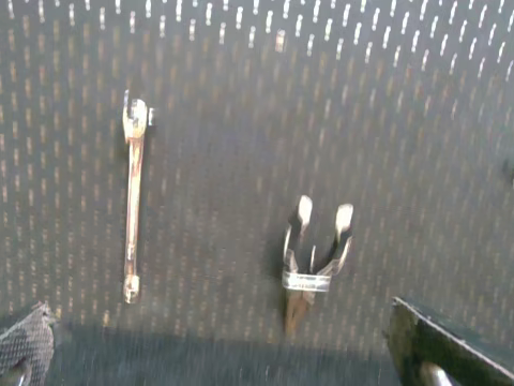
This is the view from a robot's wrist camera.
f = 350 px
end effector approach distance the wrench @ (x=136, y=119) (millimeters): 242
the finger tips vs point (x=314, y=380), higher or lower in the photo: higher
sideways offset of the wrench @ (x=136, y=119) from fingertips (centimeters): left by 8.5
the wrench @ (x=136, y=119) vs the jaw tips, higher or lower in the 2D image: higher
